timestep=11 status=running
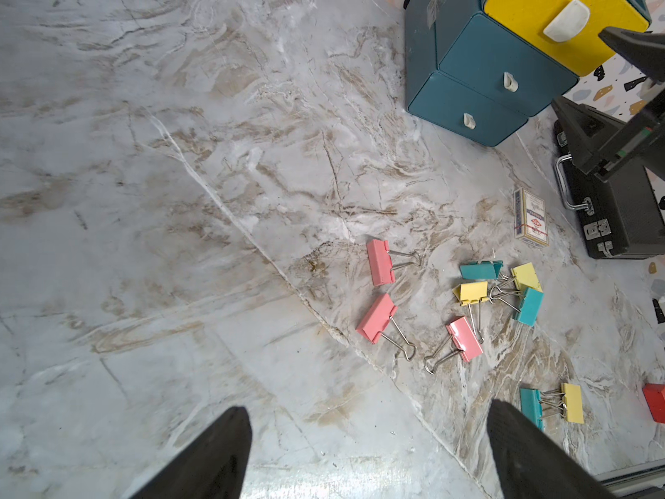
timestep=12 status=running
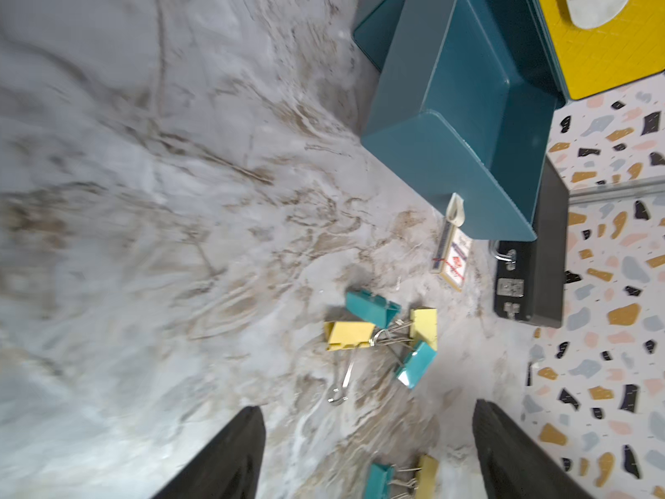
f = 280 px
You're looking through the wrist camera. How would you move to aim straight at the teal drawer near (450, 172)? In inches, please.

Right 2.4 in, then up 1.9 in

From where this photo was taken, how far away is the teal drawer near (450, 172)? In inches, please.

About 8.2 in

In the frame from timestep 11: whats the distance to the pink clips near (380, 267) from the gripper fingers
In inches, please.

About 9.5 in

